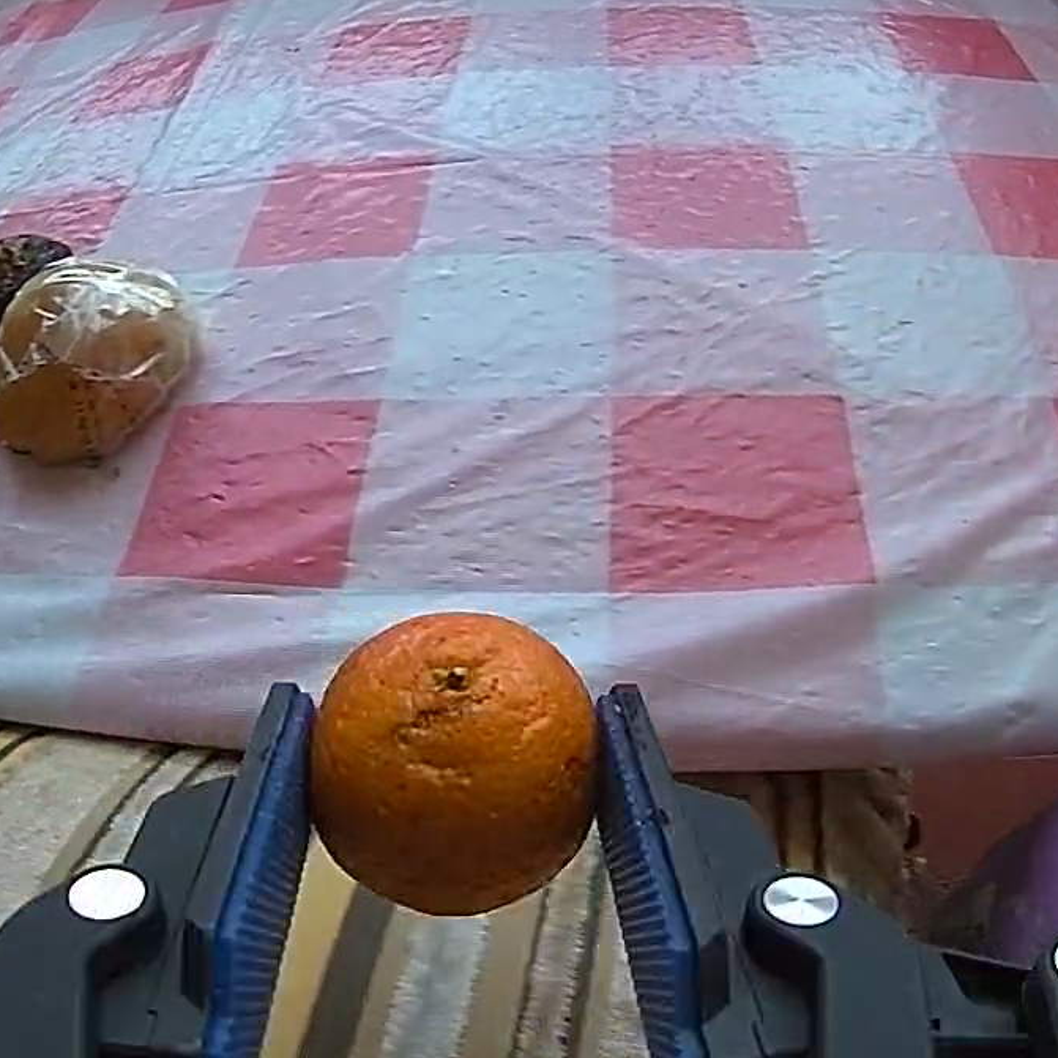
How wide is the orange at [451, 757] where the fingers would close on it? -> 3.2 cm
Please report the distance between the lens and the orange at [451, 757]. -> 10.2 cm
